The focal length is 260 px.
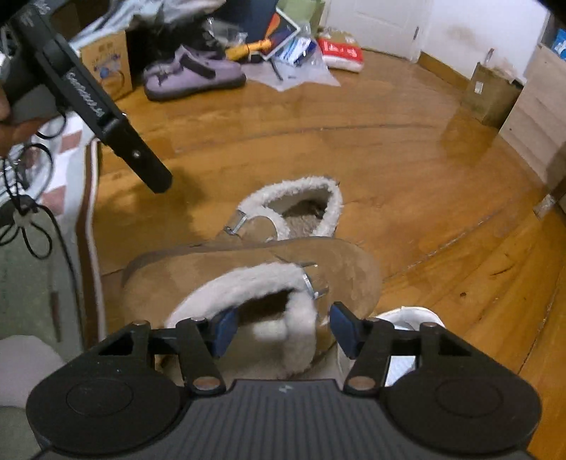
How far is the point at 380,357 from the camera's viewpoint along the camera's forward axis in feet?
0.224

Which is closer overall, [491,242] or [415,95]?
[491,242]

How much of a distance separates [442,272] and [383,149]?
0.303m

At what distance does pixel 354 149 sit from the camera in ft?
1.675

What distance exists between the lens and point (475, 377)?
0.161ft

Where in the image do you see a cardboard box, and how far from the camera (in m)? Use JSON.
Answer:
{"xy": [109, 63], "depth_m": 0.438}

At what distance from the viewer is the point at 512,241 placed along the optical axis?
0.432 meters

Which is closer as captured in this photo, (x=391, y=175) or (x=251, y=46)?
(x=391, y=175)

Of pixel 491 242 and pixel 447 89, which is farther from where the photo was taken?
pixel 447 89

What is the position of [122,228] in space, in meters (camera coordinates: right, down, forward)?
(-0.239, -0.022, 0.335)

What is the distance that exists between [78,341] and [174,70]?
2.133 ft

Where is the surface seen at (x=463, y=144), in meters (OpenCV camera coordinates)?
(0.555, -0.310, 0.646)

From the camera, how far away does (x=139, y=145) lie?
0.157 m

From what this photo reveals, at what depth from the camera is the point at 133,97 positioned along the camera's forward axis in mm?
580

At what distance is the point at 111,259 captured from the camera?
0.306 m

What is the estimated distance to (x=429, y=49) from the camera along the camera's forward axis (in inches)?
47.28

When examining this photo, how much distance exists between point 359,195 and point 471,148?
0.559 metres

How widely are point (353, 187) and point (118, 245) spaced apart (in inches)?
15.09
